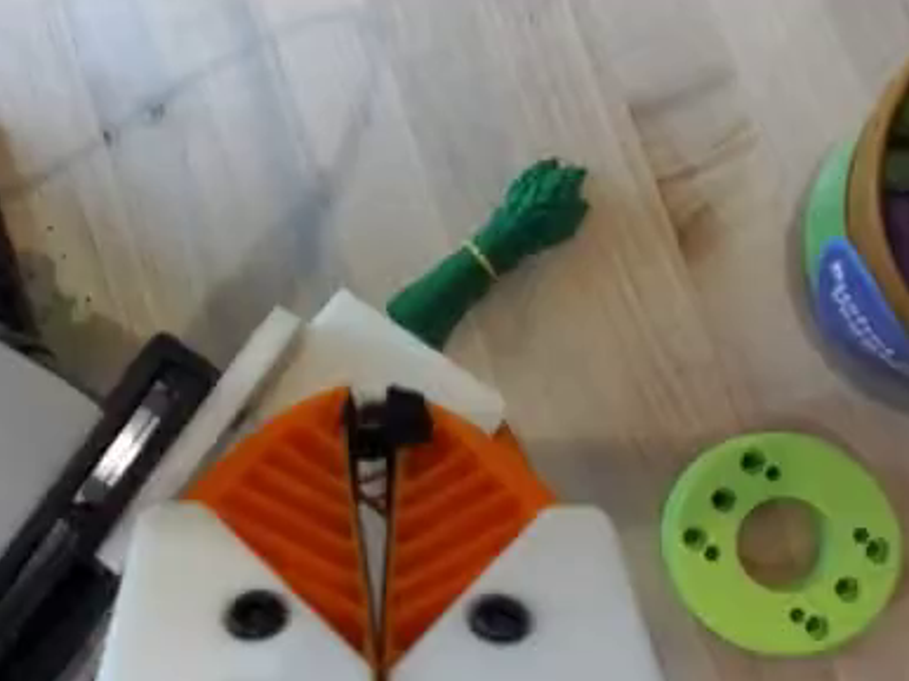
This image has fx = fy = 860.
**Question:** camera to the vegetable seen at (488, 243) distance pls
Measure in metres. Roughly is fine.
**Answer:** 0.36m

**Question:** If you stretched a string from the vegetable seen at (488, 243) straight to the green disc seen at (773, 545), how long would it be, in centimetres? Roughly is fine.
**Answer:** 17cm

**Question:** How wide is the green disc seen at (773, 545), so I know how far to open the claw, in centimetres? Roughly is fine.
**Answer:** 9cm

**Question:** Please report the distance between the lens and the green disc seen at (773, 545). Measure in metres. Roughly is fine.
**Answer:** 0.36m

